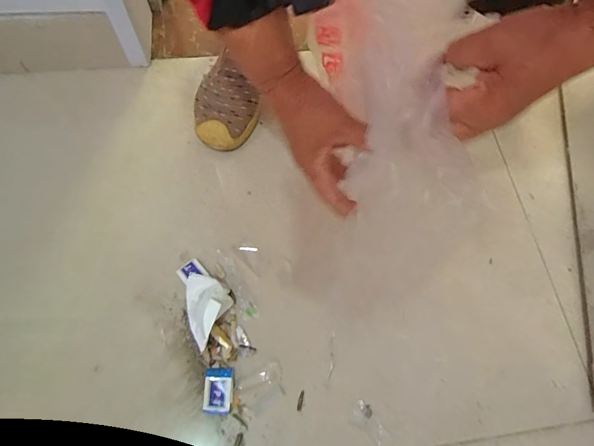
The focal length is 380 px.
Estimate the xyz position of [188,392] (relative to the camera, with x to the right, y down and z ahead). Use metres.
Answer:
(-0.126, 0.197, 0.437)

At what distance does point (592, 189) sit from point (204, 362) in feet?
1.833

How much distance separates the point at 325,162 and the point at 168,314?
0.279 m

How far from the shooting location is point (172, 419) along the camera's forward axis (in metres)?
0.429

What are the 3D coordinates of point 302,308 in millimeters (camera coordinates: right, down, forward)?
(7, 108, 475)

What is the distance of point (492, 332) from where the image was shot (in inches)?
18.95

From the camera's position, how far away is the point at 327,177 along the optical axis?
13.89 inches

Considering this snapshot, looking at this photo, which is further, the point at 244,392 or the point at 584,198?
the point at 584,198

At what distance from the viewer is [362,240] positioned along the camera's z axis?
50.8 cm

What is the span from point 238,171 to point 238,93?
0.109m

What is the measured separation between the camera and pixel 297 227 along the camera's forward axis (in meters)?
0.512

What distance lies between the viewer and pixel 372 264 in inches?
19.79

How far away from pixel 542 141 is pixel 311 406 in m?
0.517

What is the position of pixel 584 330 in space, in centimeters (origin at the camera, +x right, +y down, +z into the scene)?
(36.2, 13.5, 47.3)

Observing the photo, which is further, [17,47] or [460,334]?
[17,47]

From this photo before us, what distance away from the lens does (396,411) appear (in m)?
0.437

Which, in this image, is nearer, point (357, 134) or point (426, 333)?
point (357, 134)

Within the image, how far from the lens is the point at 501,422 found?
441 mm

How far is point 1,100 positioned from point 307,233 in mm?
517

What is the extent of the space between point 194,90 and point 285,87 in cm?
32.1

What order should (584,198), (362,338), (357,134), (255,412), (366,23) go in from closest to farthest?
(357,134) < (366,23) < (255,412) < (362,338) < (584,198)

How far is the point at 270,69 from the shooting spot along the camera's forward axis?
311mm

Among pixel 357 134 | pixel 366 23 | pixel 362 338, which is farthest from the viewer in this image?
pixel 362 338
